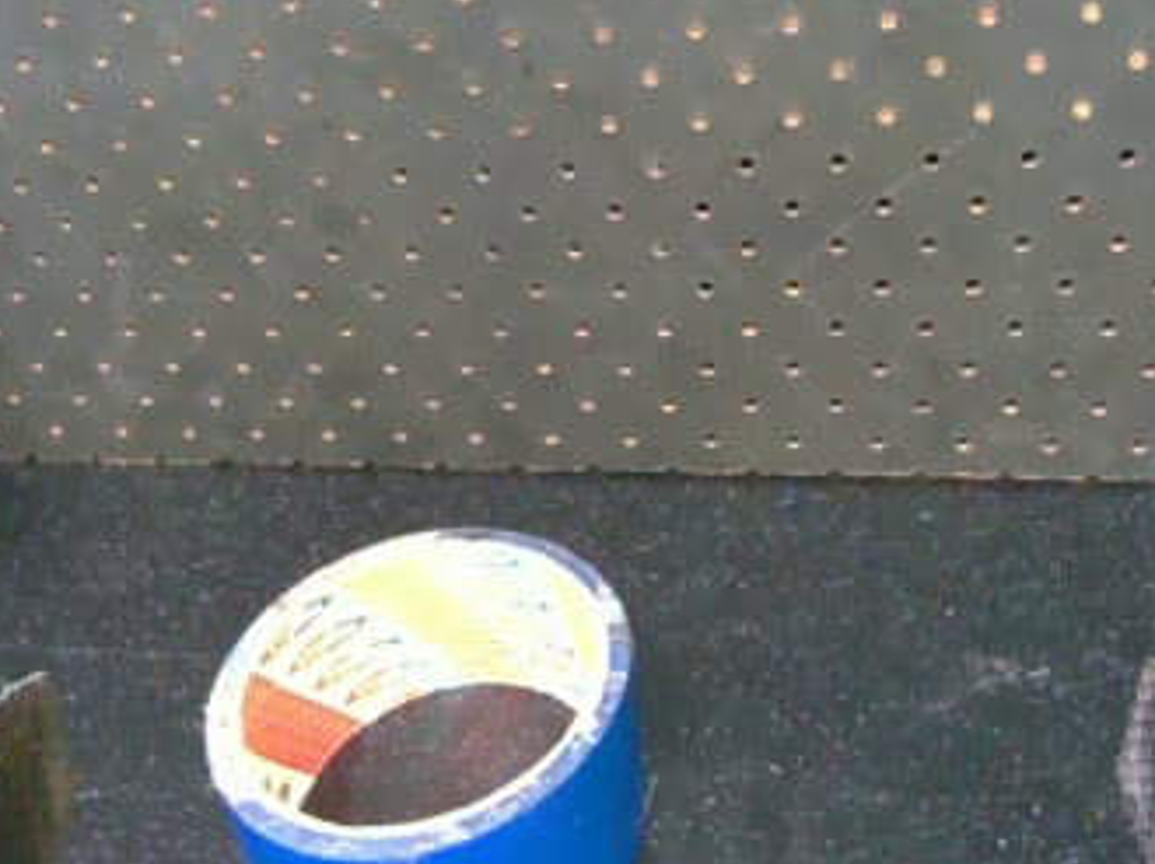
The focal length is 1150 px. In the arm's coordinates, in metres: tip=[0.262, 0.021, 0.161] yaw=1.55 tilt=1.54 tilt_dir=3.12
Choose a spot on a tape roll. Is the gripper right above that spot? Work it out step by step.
Tape roll: at (418, 711)
Where the gripper would land: below the image
Gap right in the image ≈ -0.061 m
Gap up in the image ≈ 0.133 m
Image right, in the arm's axes = (cos(yaw), sin(yaw)) = (cos(1.55), sin(1.55)) = (0.021, 1.000)
Image up, in the arm's axes = (-sin(yaw), cos(yaw)) = (-1.000, 0.021)
Move = gap right × image right + gap up × image up = -0.061 × (0.021, 1.000) + 0.133 × (-1.000, 0.021) = (-0.134, -0.058) m
New position = tip + move = (0.262, 0.021) + (-0.134, -0.058) = (0.128, -0.037) m
Distance to move = √((-0.134)² + (-0.058)²) = 0.146 m
Lined up (within 0.02 m)? 0.146 ≥ 0.02, so no
